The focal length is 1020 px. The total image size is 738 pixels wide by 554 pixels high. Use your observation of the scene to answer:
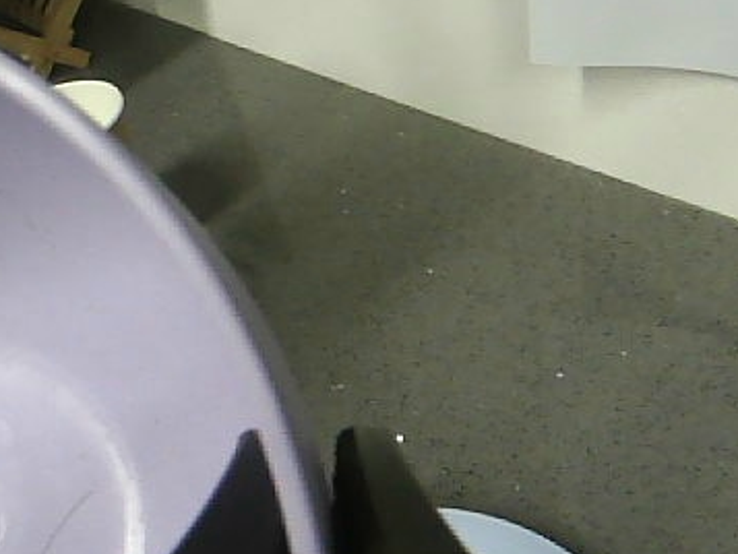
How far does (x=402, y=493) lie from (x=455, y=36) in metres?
0.71

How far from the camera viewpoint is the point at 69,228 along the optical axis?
142mm

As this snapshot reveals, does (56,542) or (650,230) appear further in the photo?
(650,230)

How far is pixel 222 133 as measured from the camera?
0.88 metres

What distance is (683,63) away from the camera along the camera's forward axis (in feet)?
2.08

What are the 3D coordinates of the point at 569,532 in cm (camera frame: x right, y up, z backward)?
(10.4, -13.4, -55.0)

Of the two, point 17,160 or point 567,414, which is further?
point 567,414

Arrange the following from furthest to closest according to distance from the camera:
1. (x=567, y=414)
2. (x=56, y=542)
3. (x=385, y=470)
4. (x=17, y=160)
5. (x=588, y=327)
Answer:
(x=588, y=327), (x=567, y=414), (x=56, y=542), (x=17, y=160), (x=385, y=470)

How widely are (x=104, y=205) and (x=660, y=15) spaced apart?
1.787 feet

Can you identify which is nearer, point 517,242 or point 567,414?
point 567,414

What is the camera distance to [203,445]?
14.7 centimetres

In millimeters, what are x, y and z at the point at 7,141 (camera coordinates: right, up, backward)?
(-48, 18, -134)

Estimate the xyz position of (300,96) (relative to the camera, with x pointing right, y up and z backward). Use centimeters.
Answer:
(-6.1, 16.0, -90.1)

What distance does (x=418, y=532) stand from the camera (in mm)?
93

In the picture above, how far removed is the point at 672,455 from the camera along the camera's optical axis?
577 millimetres

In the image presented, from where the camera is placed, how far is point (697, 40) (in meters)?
0.62

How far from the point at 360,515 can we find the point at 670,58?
0.59 metres

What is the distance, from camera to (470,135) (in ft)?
2.69

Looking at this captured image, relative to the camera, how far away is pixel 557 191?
2.484 feet

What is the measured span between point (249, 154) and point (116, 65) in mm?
231

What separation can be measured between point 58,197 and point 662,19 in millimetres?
547

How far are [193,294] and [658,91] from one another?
60.2cm

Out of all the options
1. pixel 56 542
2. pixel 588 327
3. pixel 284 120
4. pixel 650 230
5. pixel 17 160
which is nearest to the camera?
pixel 17 160
